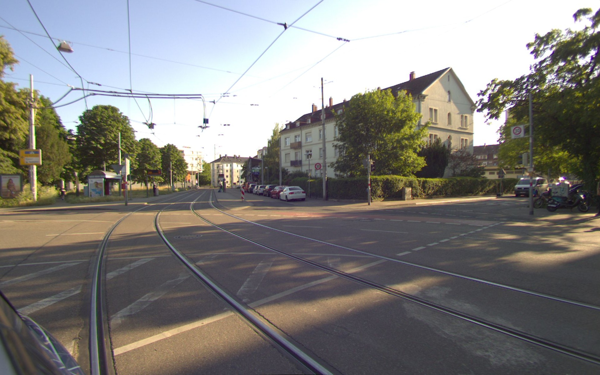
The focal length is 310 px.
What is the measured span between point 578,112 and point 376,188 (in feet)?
40.4

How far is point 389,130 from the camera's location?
2875 centimetres

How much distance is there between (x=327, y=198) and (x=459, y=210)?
38.9 ft

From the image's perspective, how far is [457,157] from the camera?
4062 cm

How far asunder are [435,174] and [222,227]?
3373 centimetres

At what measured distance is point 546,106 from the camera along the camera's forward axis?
16266mm

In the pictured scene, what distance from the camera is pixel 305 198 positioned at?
93.6ft

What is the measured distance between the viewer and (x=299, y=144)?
64911 millimetres

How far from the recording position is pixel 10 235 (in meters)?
9.53

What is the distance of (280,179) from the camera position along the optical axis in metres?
45.2

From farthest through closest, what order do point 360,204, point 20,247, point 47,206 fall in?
point 47,206 → point 360,204 → point 20,247

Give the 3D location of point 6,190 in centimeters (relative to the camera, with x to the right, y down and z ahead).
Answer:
(-2329, 30, 2511)

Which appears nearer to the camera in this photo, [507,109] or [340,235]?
[340,235]

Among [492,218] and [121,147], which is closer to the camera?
[492,218]

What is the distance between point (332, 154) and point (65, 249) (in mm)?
51515

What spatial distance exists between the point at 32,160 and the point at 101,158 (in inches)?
954

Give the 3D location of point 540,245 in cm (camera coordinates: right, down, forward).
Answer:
(570, 133, 726)

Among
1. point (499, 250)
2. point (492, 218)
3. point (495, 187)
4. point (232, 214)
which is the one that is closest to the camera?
point (499, 250)

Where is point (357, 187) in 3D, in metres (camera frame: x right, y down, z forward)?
(4.91, 0.11, 24.72)

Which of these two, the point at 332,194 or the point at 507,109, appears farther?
the point at 332,194

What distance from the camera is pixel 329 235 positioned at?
907 cm

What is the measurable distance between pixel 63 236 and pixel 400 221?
11.6 meters

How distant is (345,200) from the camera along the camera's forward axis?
83.0 feet
